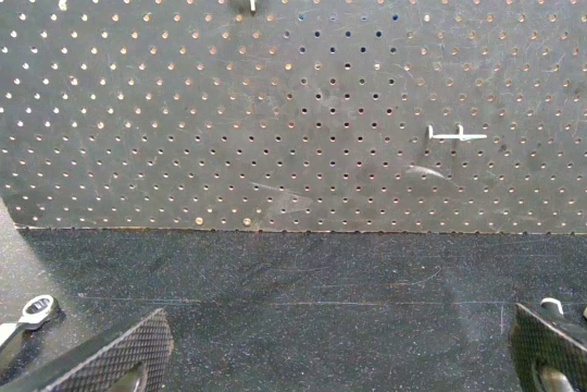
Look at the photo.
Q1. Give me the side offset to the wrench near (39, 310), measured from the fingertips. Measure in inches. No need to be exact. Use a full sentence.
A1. The side offset from the fingertips to the wrench near (39, 310) works out to 10 in left.

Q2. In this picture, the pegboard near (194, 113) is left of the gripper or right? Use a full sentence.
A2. The lateral correction needed for the pegboard near (194, 113) is to the left.

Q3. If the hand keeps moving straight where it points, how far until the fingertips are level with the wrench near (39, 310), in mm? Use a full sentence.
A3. Looking down the gripper's axis, the fingertips are behind the wrench near (39, 310) by 128 mm.

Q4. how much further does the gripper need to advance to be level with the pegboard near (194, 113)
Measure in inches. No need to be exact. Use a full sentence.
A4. The gripper's remaining advance to be level with the pegboard near (194, 113) is 10 in.

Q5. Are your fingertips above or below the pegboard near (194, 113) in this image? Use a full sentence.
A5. The fingertips appear below the pegboard near (194, 113) in the image.

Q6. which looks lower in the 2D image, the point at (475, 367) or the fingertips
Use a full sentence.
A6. The point at (475, 367) is lower in the 2D image.

